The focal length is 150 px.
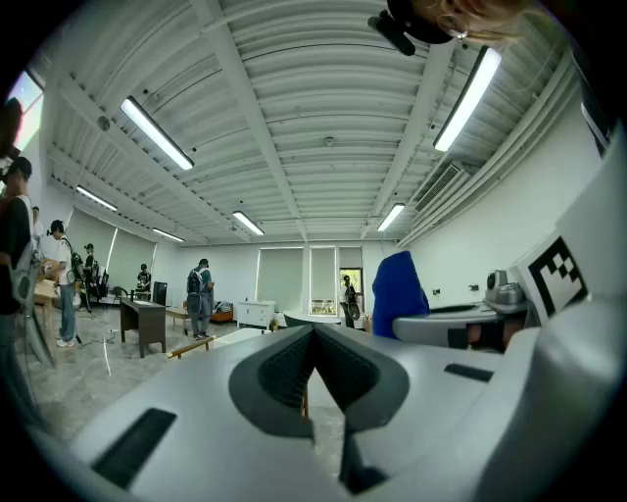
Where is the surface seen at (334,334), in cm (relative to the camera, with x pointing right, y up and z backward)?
(1.3, -5.1, -8.5)

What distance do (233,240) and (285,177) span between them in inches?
138.07

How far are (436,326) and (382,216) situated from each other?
3504mm

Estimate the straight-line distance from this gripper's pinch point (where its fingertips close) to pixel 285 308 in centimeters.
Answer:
471.3

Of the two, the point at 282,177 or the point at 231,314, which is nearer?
the point at 282,177

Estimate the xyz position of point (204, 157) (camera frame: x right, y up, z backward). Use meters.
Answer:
(-1.617, 1.418, -1.692)

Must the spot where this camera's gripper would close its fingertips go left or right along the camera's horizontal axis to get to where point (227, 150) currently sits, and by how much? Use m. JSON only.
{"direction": "left", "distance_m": 1.197}

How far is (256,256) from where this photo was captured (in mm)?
4773

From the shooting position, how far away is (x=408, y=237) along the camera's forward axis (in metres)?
3.685

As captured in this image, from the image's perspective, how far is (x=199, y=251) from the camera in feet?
15.774

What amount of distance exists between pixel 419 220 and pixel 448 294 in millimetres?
1864

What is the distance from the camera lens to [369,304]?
408.8cm

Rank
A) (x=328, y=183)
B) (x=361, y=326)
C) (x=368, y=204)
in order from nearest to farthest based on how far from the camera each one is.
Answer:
1. (x=328, y=183)
2. (x=368, y=204)
3. (x=361, y=326)

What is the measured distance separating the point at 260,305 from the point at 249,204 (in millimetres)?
2694

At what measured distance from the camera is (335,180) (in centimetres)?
239.2

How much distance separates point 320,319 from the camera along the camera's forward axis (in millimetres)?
3127

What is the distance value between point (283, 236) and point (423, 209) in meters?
3.863

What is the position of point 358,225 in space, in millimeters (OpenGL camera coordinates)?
(1267, 774, -4046)

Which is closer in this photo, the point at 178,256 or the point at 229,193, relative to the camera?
the point at 229,193

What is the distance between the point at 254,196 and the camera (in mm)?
2748

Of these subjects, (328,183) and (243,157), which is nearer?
(243,157)

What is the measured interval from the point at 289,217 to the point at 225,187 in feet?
5.290

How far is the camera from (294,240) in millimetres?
4708

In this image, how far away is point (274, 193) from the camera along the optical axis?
106.62 inches

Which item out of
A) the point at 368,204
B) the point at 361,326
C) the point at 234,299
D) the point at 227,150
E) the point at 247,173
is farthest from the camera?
the point at 234,299

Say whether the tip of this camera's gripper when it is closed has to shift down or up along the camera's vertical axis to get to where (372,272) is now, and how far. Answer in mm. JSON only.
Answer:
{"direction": "down", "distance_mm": 549}

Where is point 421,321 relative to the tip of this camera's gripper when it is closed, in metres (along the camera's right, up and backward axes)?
(0.091, -0.009, -0.001)
